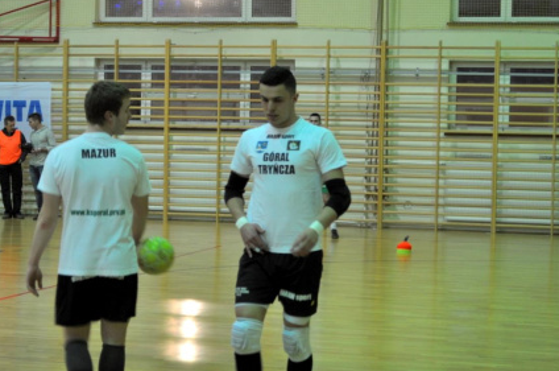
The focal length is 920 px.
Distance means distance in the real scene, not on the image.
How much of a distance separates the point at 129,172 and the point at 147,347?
213 centimetres

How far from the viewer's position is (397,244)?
12298mm

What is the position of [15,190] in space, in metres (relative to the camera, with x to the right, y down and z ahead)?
(-4.51, 0.09, 15.66)

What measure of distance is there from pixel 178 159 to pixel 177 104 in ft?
3.29

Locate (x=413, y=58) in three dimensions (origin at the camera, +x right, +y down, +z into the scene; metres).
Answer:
(2.21, -2.09, 15.20)

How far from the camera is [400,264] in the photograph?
1028 centimetres

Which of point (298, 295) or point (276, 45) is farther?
point (276, 45)

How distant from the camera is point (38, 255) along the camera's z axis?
3.72 metres

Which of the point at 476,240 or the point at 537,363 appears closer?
the point at 537,363

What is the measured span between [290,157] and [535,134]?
38.5ft

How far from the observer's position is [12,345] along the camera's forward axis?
5.61m

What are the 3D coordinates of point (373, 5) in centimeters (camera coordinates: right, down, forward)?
(156, -296, 1522)

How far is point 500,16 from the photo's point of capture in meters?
15.1

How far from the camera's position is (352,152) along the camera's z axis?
15.3 metres

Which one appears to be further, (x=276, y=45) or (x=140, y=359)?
(x=276, y=45)

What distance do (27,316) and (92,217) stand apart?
3.21 m

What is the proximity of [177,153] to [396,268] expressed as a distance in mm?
6720

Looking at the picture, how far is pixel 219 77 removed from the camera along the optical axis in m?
15.2

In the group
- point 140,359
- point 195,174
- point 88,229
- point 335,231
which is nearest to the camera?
point 88,229

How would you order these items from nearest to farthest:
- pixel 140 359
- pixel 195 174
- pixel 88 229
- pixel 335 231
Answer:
pixel 88 229
pixel 140 359
pixel 335 231
pixel 195 174

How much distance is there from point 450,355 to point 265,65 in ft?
35.1

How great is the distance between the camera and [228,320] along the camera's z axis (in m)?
6.58

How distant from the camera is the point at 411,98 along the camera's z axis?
598 inches
